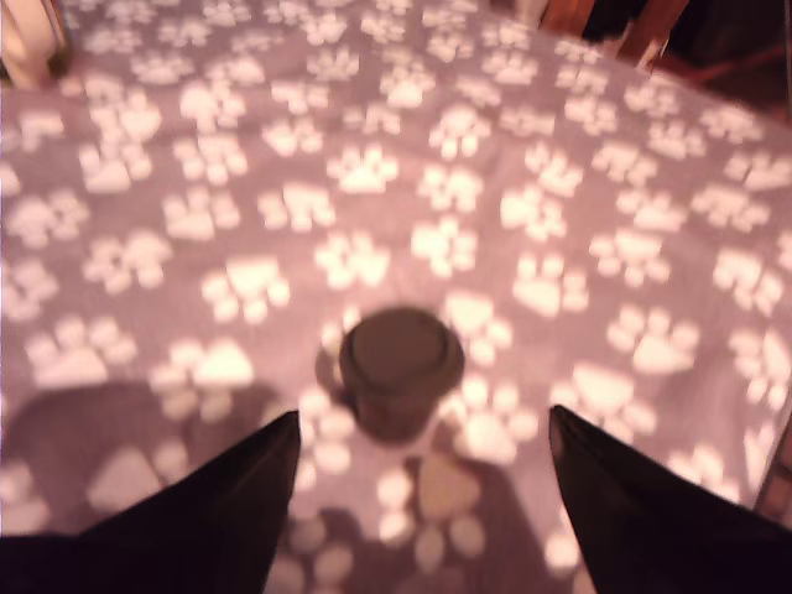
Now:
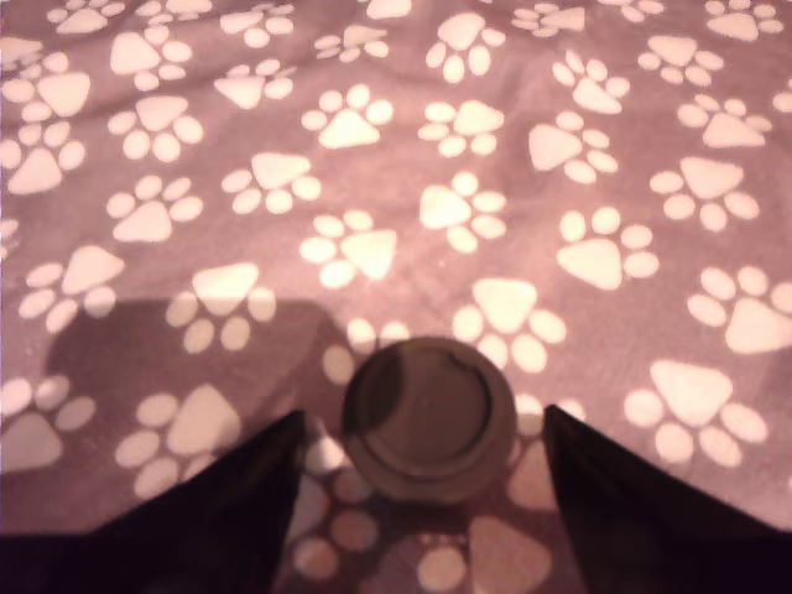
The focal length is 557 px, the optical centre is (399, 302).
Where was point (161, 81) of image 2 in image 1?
[219, 127]
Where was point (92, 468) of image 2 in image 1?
[130, 391]
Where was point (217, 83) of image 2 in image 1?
[263, 135]
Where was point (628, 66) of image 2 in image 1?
[582, 164]
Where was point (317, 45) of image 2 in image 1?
[345, 119]
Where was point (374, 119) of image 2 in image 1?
[383, 176]
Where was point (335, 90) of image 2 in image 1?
[355, 152]
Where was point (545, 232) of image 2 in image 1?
[505, 269]
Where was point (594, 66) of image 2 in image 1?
[557, 161]
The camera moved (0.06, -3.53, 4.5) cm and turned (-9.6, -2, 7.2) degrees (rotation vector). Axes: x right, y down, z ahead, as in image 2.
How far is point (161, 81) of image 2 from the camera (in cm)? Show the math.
Match in image 1: (219, 127)
Lens distortion: small
With the camera's turn undone = (219, 127) rotated by (9.6, 2, -7.2) degrees = (201, 46)
Shift in x = 201 - 161 = 40 px
Pixels from centre = 201 - 399 = -198 px
Depth = (focal length · move right - pixels from centre · move ahead) / shift = (557 · 0.06 - (-198) · 4.5) / 40 = (33.42 - (-891)) / 40 = 924.42 / 40 = 23.1 cm
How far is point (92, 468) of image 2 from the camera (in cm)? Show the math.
Match in image 1: (130, 391)
Lens distortion: small
With the camera's turn undone = (130, 391) rotated by (9.6, 2, -7.2) degrees = (165, 327)
Shift in y = 327 - 468 = -141 px
Pixels from centre = 327 - 302 = 25 px
Depth = (focal length · move down - pixels from centre · move ahead) / shift = (557 · (-3.53) - 25 · 4.5) / (-141) = (-1966.21 - 112.5) / (-141) = -2078.71 / (-141) = 14.7 cm
